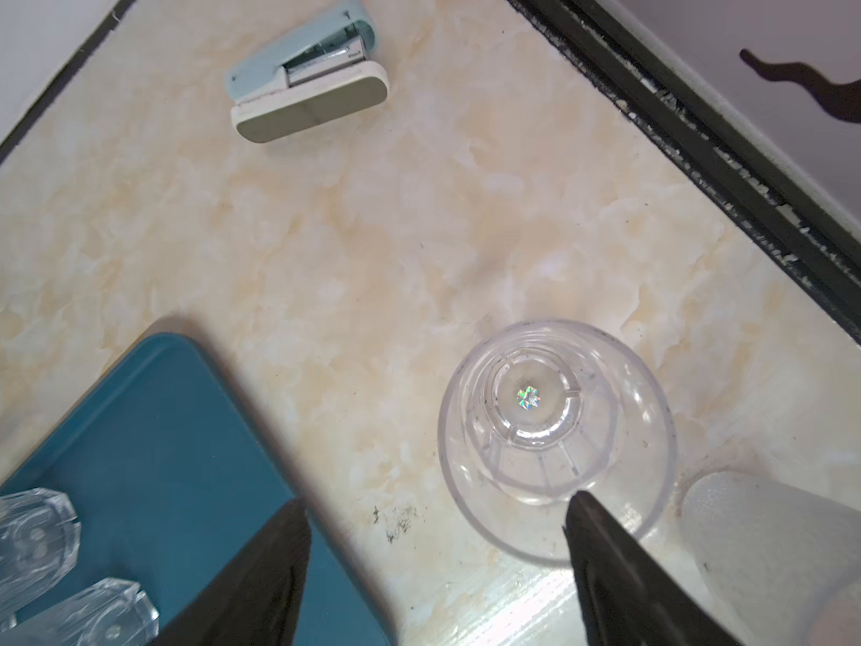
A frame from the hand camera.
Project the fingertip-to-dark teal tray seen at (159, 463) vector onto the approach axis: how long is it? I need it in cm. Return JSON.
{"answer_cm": 12.3}
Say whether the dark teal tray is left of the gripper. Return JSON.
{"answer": true}
